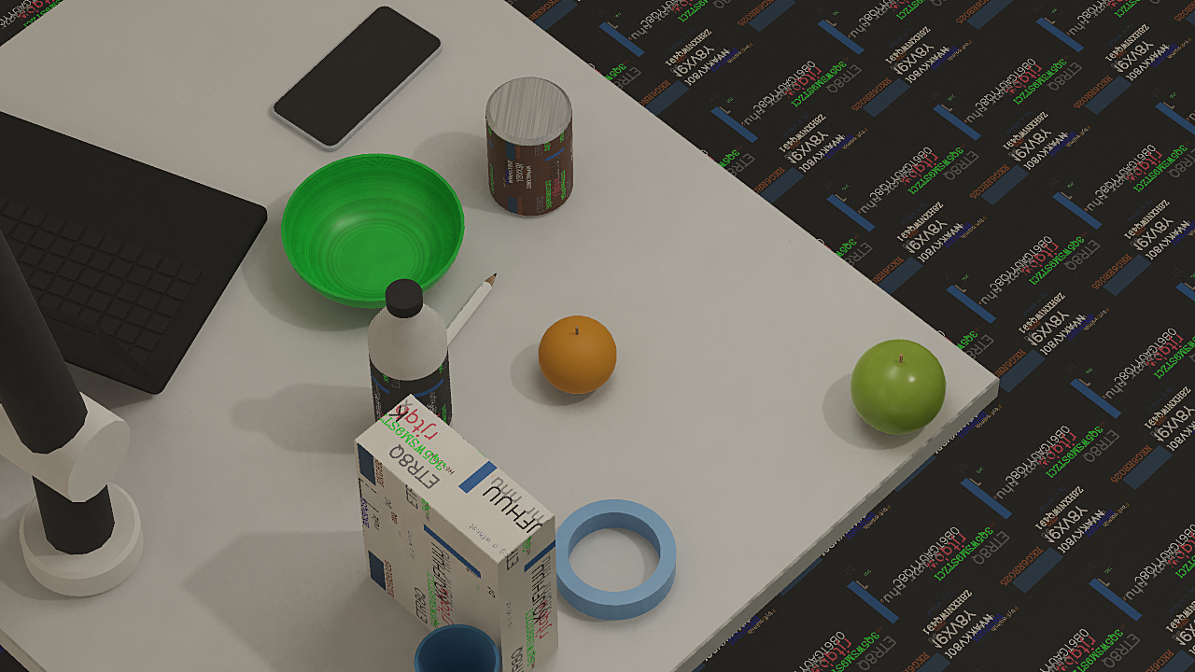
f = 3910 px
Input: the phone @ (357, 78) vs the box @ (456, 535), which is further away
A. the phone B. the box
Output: A
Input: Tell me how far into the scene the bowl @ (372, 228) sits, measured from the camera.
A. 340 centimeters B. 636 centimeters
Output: A
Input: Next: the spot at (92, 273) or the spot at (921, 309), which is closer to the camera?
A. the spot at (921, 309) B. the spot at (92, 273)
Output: B
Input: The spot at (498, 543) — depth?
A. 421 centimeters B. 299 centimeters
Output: B
